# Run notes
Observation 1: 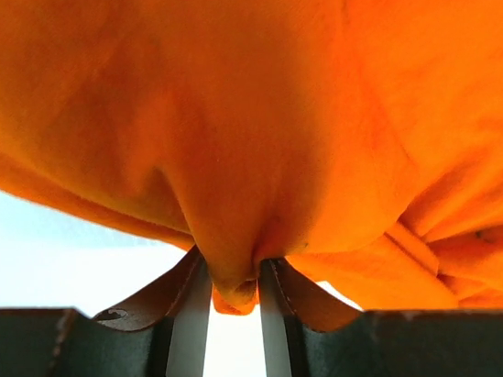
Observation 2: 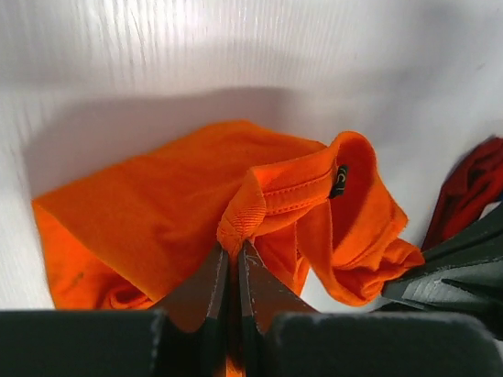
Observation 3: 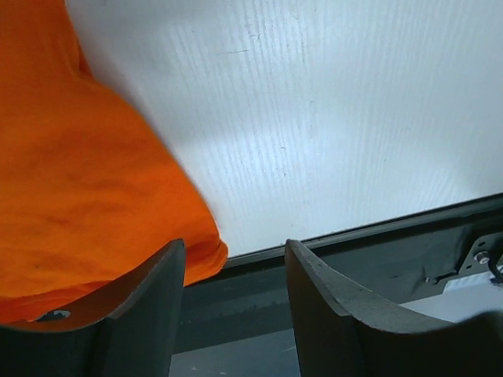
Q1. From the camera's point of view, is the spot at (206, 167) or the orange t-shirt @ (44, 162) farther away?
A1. the spot at (206, 167)

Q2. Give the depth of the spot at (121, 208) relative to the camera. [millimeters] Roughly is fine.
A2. 214 mm

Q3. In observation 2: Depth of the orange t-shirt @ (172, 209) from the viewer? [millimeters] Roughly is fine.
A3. 183 mm

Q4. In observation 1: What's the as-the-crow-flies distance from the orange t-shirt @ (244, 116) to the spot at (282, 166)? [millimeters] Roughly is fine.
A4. 19 mm

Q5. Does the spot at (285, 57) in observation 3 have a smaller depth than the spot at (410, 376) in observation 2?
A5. no

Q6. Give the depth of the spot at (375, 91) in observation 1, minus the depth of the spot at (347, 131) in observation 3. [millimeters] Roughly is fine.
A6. -131 mm

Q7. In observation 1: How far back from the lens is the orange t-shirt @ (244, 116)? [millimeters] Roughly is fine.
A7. 104 mm

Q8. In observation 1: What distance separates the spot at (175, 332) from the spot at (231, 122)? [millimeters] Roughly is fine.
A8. 59 mm

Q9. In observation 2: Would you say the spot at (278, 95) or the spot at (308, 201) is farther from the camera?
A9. the spot at (278, 95)

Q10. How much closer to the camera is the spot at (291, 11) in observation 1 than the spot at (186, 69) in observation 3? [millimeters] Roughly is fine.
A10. 101 mm

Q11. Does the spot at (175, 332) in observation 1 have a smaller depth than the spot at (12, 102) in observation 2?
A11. yes

